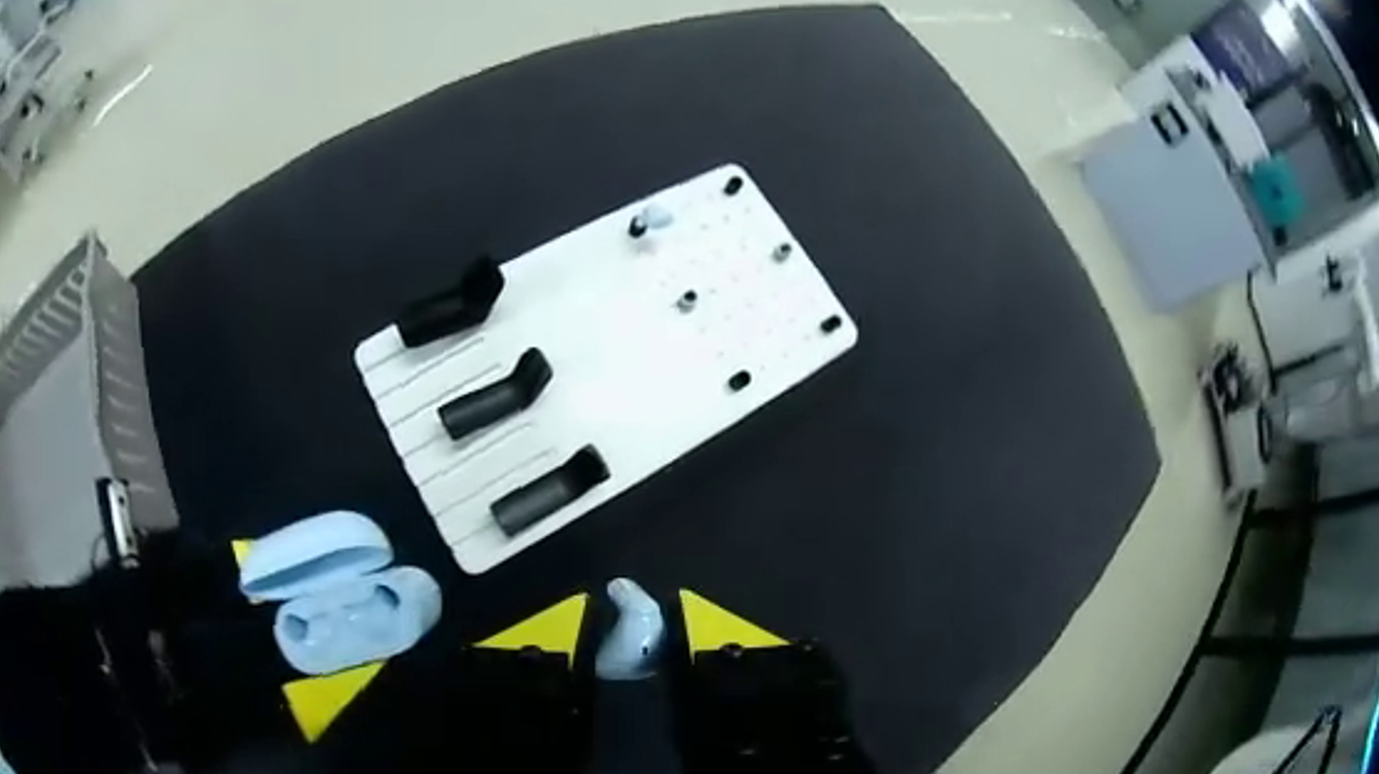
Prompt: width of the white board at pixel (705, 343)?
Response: 6.3 inches

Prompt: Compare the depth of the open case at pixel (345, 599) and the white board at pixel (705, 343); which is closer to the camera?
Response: the open case

